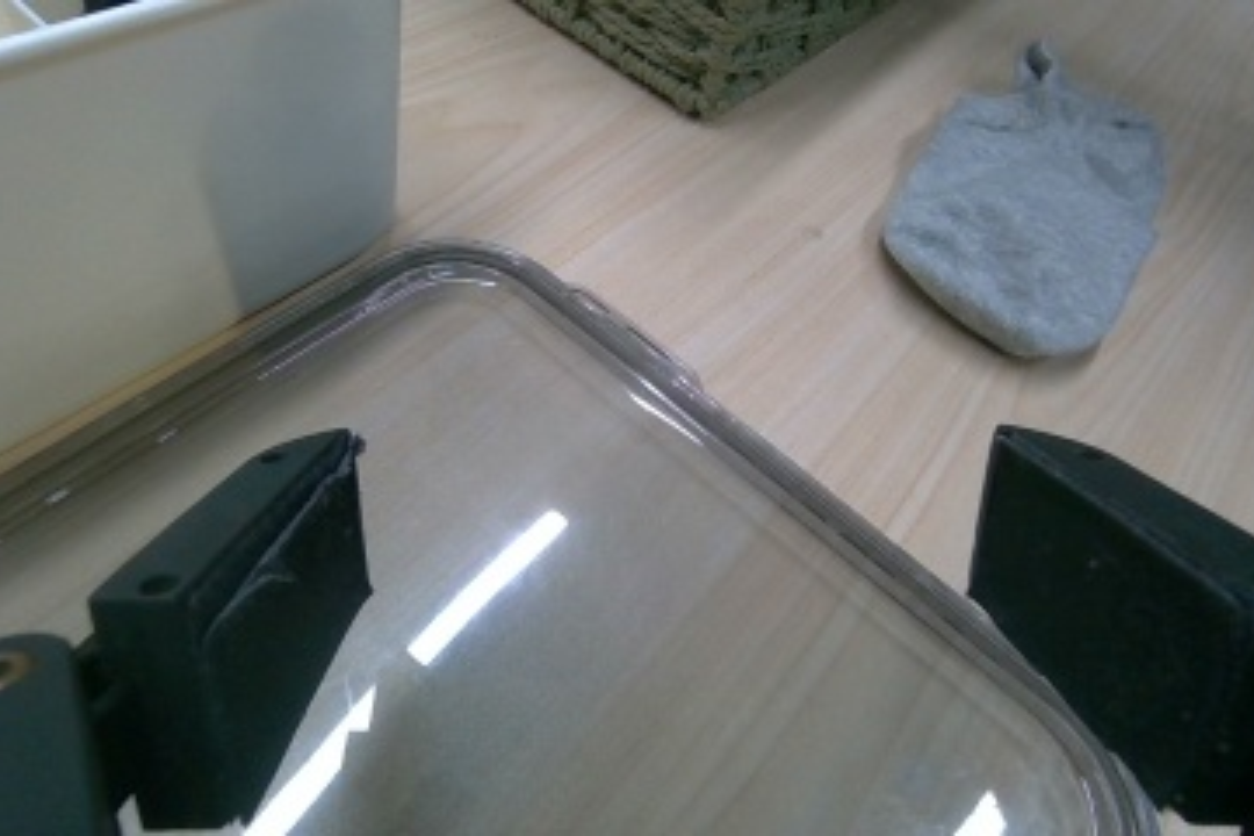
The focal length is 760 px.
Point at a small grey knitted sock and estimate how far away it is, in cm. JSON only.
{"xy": [1018, 235], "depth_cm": 22.7}
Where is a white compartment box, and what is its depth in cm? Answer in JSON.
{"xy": [127, 161], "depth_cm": 11.8}
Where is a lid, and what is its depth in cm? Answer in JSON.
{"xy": [653, 653], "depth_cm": 14.5}
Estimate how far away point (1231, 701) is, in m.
0.060
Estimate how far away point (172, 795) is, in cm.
6.5
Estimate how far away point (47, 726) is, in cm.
5.4
